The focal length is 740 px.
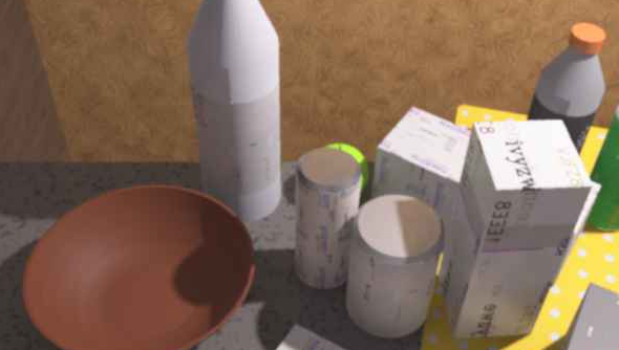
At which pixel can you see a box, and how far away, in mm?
(510, 225), 532 mm

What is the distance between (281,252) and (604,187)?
0.316 m

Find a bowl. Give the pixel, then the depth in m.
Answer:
[139, 275], 0.676 m

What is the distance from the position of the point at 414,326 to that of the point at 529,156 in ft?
0.621

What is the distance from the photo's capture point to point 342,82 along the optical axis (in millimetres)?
1099

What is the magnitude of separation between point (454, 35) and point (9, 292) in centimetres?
67.4

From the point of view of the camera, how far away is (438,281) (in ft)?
2.230

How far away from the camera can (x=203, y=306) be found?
0.651 metres

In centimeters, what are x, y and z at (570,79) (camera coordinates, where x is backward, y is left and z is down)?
(-67.0, -24.1, -8.9)

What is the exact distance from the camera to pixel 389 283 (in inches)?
22.71

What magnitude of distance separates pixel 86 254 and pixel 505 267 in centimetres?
36.6

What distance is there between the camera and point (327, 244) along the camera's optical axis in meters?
0.623

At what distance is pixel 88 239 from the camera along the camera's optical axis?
2.212 feet

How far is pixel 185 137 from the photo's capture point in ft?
3.836

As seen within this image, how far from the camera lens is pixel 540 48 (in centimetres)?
106.2

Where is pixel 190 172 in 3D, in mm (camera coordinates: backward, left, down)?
(-777, 123, -3)
